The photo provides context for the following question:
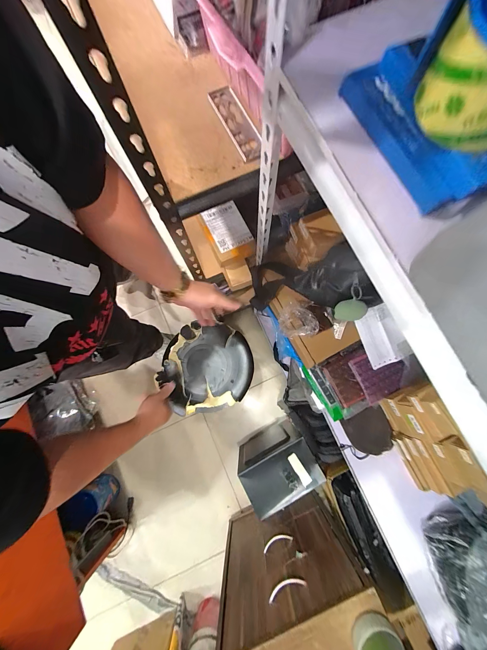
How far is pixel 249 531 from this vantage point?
1.02 m

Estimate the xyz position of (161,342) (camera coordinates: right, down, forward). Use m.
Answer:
(-0.395, 0.086, 1.204)

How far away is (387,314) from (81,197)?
614 mm

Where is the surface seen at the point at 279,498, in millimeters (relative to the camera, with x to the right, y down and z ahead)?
(117, 558, 799)

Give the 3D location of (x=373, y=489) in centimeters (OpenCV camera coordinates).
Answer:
(34.2, 43.1, 65.4)

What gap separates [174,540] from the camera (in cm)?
114.7

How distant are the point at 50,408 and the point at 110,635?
1056 millimetres

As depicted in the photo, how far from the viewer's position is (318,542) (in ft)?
2.55

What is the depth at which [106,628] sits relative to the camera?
117.4 cm

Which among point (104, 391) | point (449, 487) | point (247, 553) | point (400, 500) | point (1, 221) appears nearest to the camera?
point (1, 221)

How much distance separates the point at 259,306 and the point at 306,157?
0.42 meters

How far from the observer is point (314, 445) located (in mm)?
894

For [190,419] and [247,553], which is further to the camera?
[190,419]

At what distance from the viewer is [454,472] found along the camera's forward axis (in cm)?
49.3

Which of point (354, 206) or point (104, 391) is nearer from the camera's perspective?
point (354, 206)

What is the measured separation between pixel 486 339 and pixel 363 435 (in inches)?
23.33

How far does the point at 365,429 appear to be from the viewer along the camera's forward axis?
2.122 feet

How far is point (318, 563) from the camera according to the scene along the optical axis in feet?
2.30

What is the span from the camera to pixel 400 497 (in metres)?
0.64

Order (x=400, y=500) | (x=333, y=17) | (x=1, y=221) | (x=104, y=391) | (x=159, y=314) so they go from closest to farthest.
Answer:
(x=1, y=221)
(x=333, y=17)
(x=400, y=500)
(x=104, y=391)
(x=159, y=314)

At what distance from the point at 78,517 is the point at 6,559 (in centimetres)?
52.9

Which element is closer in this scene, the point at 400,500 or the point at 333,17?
the point at 333,17

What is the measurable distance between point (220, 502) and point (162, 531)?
0.29 m
